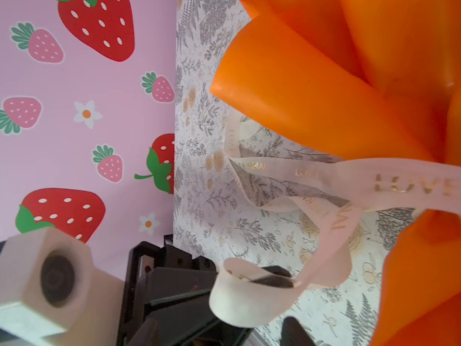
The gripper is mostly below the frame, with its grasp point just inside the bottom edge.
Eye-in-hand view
Q1. In the gripper's frame, where vertically is the cream printed ribbon at (378,183) compared with the gripper's line of pointing?
A1. 1.3 inches up.

Q2. Please give the horizontal and the vertical move that line up the jaws with the orange wrapping paper at (384,65).
A2. 3.8 inches right and 3.3 inches up.

Q3. Along the approach axis, how far is the cream printed ribbon at (378,183) ahead of the jaws?
A3. 2.2 inches.

Q4. Could you work out how far sideways the hand has to go to line up with the cream printed ribbon at (378,183)?
A4. 3.3 inches right.

Q5. Would moving the gripper 3 inches in its pointing direction leave it still before the orange wrapping paper at (384,65)? Answer yes or no.
A5. Yes.

